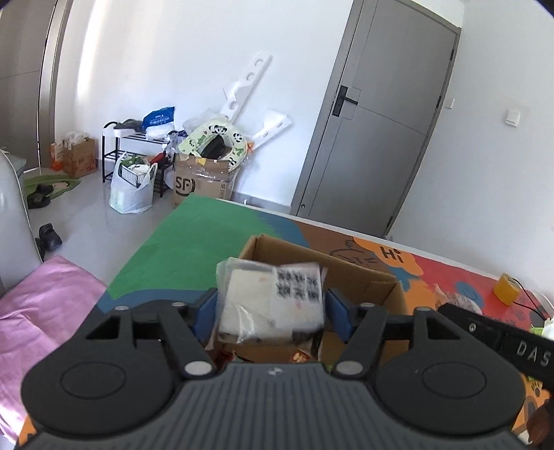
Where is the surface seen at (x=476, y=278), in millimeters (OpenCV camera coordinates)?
(533, 121, 516)

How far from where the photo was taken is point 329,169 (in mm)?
1863

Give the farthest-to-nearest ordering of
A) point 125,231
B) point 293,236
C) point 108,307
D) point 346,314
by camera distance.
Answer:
point 125,231, point 293,236, point 108,307, point 346,314

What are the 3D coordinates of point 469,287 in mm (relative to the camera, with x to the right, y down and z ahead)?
(459, 130, 468)

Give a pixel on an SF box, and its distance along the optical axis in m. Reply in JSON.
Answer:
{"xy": [200, 179], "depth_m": 1.633}

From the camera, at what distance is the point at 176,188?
169.3cm

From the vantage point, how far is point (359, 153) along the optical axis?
177.9 cm

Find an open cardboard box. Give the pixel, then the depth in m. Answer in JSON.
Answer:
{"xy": [367, 277], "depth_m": 0.240}

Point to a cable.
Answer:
(524, 287)

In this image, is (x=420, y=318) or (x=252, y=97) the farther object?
(x=252, y=97)

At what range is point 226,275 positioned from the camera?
5.13 inches

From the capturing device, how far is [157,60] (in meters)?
1.501

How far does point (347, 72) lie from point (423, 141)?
78.3 cm

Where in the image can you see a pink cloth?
(45, 304)

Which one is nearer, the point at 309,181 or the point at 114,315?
the point at 114,315

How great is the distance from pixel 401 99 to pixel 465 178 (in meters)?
0.761

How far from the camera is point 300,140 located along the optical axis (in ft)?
5.810

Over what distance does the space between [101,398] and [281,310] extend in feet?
0.298

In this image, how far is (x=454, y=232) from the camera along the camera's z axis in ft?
3.982

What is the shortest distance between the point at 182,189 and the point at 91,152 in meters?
1.110

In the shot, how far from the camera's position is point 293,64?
1.495m
